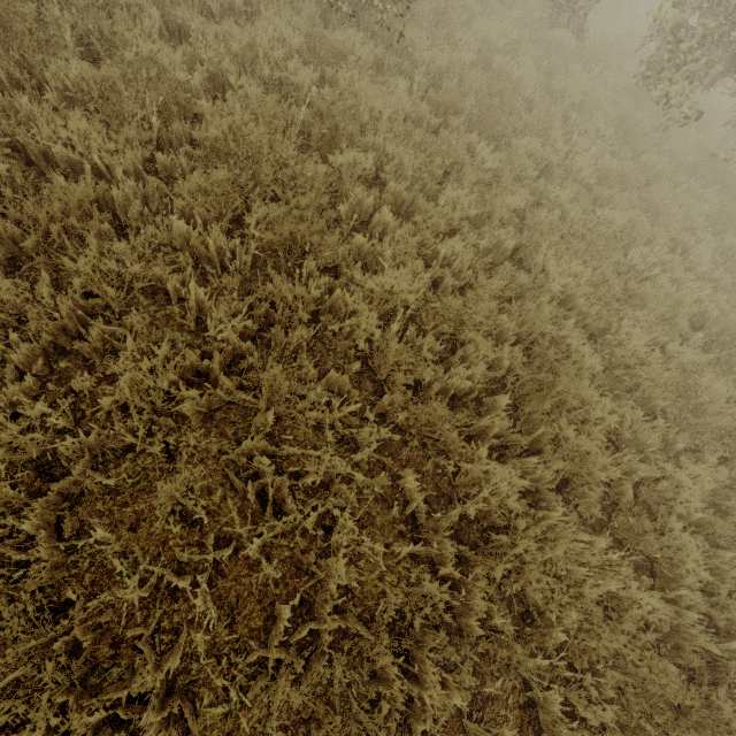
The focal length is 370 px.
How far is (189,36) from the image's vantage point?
179 inches

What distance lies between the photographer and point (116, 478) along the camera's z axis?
7.81ft

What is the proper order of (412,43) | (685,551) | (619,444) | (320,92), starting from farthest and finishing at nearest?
(412,43), (320,92), (619,444), (685,551)

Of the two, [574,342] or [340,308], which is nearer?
[340,308]

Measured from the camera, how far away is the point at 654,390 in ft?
13.8

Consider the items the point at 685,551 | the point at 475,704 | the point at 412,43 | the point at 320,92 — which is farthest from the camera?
the point at 412,43

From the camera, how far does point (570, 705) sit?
2818 mm

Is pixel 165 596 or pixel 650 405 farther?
pixel 650 405

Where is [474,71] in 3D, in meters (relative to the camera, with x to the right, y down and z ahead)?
(1.80, -5.00, 6.21)

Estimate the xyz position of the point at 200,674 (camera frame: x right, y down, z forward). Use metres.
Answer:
(-1.02, 1.86, 2.23)

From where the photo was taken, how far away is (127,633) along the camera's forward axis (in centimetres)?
217

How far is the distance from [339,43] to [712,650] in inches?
301

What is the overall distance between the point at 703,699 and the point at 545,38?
11.2 metres

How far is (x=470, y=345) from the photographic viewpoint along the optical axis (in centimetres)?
370

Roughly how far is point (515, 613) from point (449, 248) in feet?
11.6

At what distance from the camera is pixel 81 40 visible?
3.90m

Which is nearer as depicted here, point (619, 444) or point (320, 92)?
point (619, 444)

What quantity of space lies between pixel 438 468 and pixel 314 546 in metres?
1.26

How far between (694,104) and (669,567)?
7.25 m

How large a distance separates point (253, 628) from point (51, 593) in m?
1.20

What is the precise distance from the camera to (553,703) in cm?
262

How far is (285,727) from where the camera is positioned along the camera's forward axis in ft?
7.39

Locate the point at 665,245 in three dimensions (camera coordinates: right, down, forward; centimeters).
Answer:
(458, -189, 567)
